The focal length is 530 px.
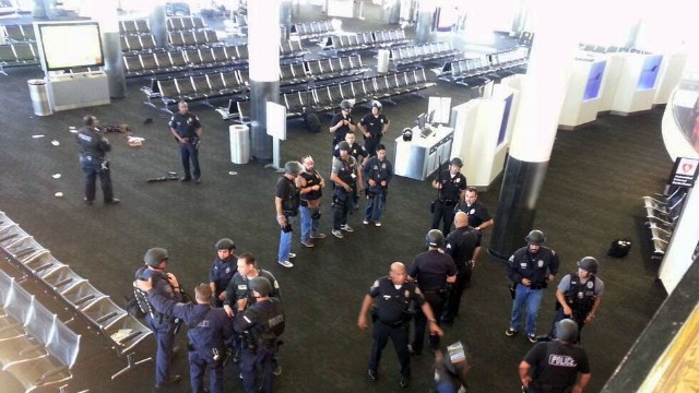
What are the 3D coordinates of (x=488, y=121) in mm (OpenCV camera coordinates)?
(2776, -1491, 10570)

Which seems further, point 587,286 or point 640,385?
point 587,286

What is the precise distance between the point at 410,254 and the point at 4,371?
5505mm

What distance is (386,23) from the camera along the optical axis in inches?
1337

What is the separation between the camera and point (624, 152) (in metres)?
14.9

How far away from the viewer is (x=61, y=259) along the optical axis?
764cm

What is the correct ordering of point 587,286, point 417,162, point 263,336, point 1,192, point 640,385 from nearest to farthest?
point 640,385 → point 263,336 → point 587,286 → point 1,192 → point 417,162

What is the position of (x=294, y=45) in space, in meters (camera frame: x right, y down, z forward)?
(-2.19, -6.02, 21.09)

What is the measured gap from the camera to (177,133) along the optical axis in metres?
9.73

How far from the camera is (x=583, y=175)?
12898mm

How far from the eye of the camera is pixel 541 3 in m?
7.11

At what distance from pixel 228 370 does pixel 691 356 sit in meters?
5.08

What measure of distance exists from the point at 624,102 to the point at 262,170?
13645 millimetres

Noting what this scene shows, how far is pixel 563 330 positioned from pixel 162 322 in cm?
373

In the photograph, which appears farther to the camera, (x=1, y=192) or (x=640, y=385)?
(x=1, y=192)

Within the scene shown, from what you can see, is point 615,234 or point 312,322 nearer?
point 312,322

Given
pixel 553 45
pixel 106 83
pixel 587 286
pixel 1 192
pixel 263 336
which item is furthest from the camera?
pixel 106 83

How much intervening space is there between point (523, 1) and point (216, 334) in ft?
108

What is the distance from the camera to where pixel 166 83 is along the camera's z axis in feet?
47.3

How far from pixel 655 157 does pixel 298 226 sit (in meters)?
11.0

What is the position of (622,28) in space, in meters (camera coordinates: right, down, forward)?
(14.03, -8.63, 27.30)

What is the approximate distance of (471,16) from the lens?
32.5 m

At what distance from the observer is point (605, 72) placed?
56.3 feet
